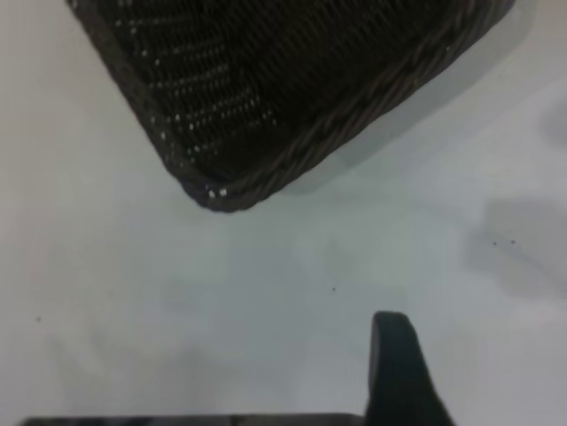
Operator: How far apart, point to point, are point <212, 224> and point <27, 396>, in centimetres?
Robot: It's about 26.4 cm.
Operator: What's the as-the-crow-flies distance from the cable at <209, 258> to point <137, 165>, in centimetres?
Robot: I don't see any cable in this image.
Operator: From this vantage point, how far off is point <419, 51>, in centimetres?
Robot: Roughly 23.7 cm from the viewpoint.
Operator: Is distance camera to the basket at <267, 97> smaller than 70 cm?
Robot: yep
